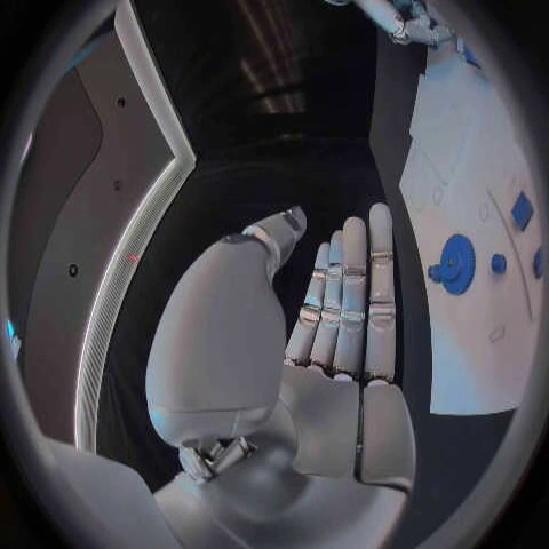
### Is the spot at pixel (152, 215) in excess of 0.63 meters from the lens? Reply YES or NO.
YES

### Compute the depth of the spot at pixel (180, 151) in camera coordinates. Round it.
about 120 centimeters

